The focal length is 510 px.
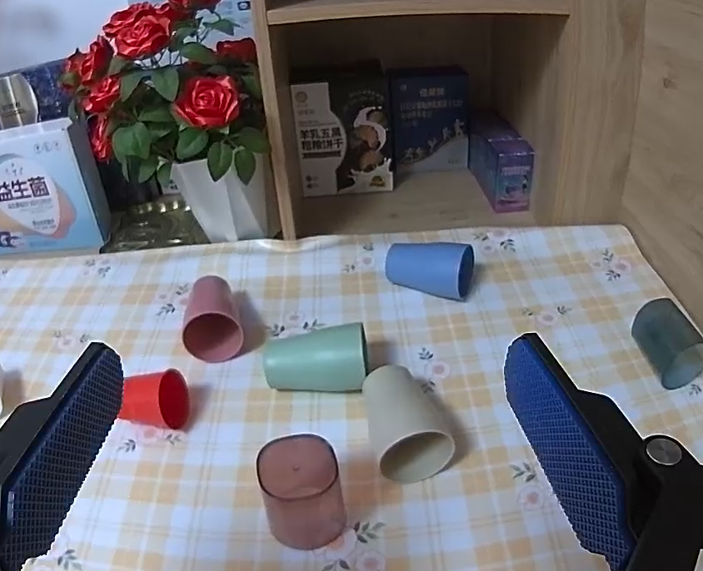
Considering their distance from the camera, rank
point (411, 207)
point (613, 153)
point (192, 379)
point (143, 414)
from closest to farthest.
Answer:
1. point (143, 414)
2. point (192, 379)
3. point (613, 153)
4. point (411, 207)

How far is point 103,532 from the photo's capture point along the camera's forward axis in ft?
1.335

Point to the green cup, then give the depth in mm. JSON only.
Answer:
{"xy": [316, 357], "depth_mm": 520}

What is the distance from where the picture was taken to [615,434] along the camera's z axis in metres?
0.083

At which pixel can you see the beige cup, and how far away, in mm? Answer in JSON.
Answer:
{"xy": [407, 434], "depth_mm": 420}

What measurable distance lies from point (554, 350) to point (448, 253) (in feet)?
0.585

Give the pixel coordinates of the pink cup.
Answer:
(214, 318)

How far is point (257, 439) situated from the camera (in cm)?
50.4

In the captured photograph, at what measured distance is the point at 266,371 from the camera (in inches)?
20.82

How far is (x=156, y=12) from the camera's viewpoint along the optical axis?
22.50 inches

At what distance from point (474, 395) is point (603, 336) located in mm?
193

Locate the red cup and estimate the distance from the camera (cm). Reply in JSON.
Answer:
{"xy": [156, 399], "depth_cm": 47.4}

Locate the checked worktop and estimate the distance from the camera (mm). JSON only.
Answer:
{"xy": [485, 568], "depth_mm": 379}

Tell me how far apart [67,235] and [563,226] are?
2.838 ft

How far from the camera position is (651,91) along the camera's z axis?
61.1 centimetres

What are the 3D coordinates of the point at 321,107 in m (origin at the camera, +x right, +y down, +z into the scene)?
(-0.049, -0.306, 0.853)

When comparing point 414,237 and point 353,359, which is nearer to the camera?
point 353,359

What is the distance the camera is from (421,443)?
18.40 inches

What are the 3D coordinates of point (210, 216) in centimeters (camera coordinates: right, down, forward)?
(-21.6, -10.3, 76.3)

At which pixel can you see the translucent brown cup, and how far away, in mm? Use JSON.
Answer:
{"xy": [299, 503], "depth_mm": 357}

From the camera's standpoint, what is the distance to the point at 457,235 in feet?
2.579

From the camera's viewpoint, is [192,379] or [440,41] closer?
[192,379]

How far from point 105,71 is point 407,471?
0.617 meters
